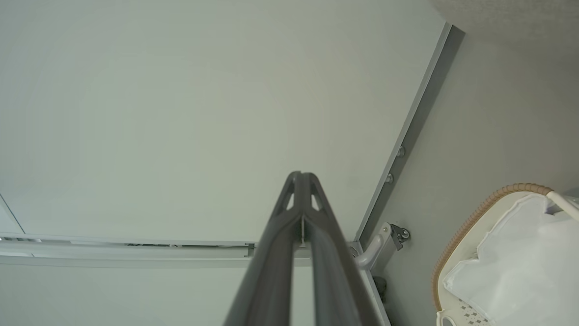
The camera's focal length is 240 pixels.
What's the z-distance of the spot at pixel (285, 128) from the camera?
It's about 66 cm away.
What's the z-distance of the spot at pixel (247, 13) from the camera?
It's about 51 cm away.
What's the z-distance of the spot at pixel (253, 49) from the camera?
It's about 55 cm away.
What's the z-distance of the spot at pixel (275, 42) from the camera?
It's about 54 cm away.
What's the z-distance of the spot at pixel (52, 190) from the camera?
It's about 69 cm away.
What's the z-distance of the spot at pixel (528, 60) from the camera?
It's about 42 cm away.
